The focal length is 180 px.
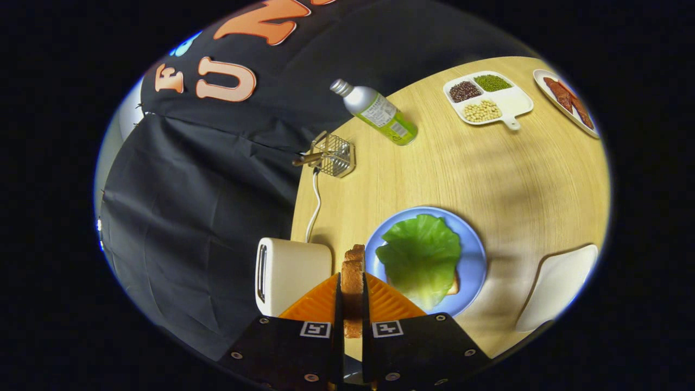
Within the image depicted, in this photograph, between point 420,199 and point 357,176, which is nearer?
point 420,199

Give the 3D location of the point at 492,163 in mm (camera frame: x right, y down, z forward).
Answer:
(205, -66, 195)

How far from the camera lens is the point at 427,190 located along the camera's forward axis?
0.918 ft

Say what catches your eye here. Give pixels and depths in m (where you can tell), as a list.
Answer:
- white dish (567,112)
- bread slice (453,287): 0.177 m
- small wire basket (334,155)
- bare white tray (556,288)
- blue plate (475,255): 0.171 m
- table (488,179): 0.197 m

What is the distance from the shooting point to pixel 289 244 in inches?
13.91

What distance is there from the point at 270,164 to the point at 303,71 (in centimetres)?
65.2

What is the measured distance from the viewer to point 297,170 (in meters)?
1.014

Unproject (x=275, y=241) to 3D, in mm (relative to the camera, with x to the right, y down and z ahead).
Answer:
(-159, 93, 333)

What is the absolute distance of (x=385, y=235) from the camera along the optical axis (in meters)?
0.290

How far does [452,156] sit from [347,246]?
0.993 feet

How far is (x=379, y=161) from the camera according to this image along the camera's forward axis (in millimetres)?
392

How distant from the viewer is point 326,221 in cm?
48.9

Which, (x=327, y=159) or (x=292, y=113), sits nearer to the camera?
(x=327, y=159)

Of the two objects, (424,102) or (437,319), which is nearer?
(437,319)

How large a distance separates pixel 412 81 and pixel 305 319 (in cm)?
63.4

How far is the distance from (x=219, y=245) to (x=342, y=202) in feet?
2.271

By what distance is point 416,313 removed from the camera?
7.7 centimetres

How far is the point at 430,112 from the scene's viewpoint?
30.8 centimetres
